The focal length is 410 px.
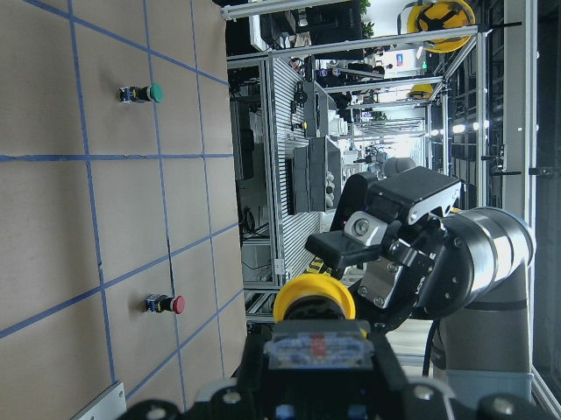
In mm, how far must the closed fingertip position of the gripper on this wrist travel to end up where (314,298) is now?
28

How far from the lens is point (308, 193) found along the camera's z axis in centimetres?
214.6

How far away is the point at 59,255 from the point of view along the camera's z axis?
0.662 meters

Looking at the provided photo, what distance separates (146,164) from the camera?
0.908 m

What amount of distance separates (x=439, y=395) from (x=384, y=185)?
0.135 meters

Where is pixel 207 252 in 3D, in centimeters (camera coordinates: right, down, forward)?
(-22.3, 12.1, 120.1)

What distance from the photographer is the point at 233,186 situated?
141.5 cm

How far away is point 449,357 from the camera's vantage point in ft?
1.280

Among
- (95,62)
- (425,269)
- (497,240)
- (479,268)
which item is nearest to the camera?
(425,269)

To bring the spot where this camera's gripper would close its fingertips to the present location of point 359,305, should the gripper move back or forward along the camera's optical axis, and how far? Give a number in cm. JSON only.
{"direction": "forward", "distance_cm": 9.8}

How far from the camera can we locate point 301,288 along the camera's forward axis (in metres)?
0.192

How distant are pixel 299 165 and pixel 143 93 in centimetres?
137.5

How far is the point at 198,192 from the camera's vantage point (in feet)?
3.780

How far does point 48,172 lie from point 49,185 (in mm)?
21

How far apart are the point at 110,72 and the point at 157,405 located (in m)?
0.819

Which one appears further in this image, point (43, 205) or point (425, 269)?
point (43, 205)

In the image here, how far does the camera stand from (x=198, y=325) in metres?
1.136

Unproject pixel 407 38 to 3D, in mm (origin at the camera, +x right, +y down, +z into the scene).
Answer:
(508, -709, 1663)

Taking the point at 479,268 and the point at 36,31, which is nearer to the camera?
the point at 479,268

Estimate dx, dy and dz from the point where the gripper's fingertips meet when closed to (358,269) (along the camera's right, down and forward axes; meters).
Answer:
(0.032, -0.023, 0.077)

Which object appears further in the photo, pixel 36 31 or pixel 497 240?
pixel 36 31

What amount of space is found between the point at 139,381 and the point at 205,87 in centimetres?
81.3

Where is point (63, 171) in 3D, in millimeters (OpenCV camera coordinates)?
(-365, -66, 675)

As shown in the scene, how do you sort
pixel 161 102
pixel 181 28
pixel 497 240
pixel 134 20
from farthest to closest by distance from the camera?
pixel 181 28, pixel 161 102, pixel 134 20, pixel 497 240

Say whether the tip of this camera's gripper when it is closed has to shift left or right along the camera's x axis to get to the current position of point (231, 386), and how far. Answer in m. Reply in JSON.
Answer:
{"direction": "left", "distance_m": 0.027}

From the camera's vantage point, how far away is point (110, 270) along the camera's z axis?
0.786 meters

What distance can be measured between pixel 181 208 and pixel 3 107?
525 mm
